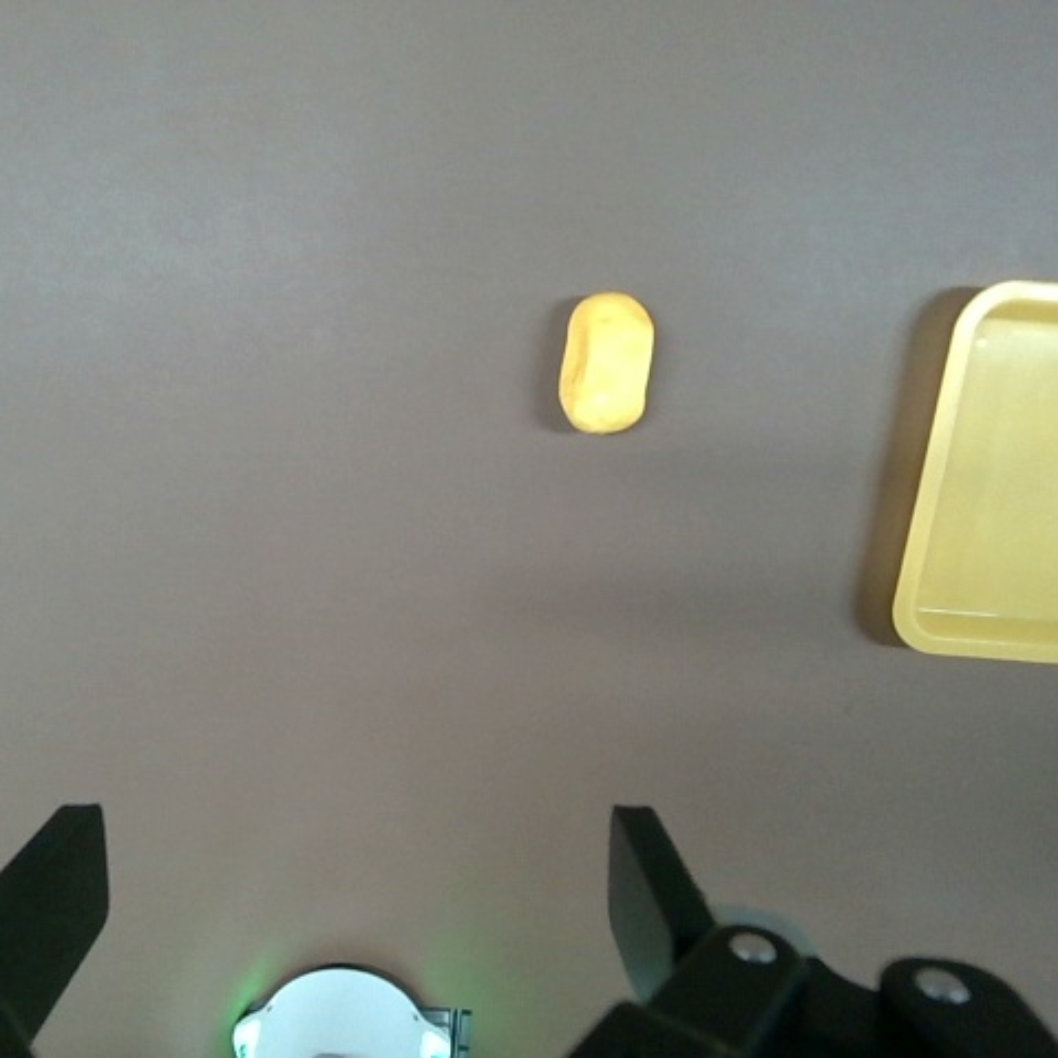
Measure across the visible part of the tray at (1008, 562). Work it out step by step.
Physical size ≈ 26.0 cm
Edge pixels: (1002, 283), (1002, 657)
Size in pixels = 657 - 283 = 374 px
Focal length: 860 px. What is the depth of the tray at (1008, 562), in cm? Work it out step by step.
Depth = focal length · physical size / size in pixels = 860 · 26.0 / 374 = 59.8 cm
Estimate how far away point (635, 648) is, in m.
0.64
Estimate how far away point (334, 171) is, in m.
0.58
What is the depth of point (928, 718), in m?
0.64
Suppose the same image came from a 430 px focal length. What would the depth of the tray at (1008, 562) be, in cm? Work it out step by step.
Depth = focal length · physical size / size in pixels = 430 · 26.0 / 374 = 29.9 cm
